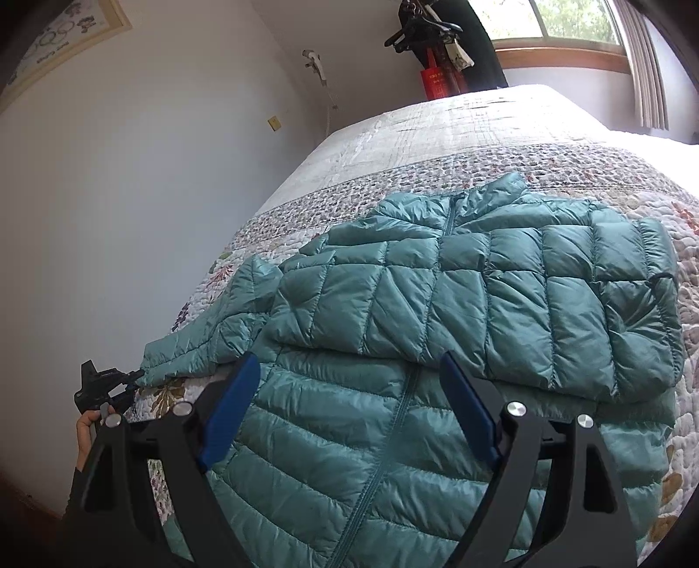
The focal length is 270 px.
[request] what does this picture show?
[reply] a teal puffer jacket lying partly folded on a quilted bed, with a gripper in front of it and another one at the end of a sleeve.
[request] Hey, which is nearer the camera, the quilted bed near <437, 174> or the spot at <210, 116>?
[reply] The quilted bed near <437, 174>
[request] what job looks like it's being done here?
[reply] folding a puffer jacket
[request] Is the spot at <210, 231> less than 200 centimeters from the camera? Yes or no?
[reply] Yes
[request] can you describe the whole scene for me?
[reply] a teal puffer jacket is partly folded on a bed with a patterned quilted cover, with one sleeve stretched out to the left. a dark gripper's jaws show at the bottom, and a hand at the left holds another dark gripper at the end of the sleeve. behind the bed there's a window with a curtain, plus some dark clothing and a red bag hanging up.
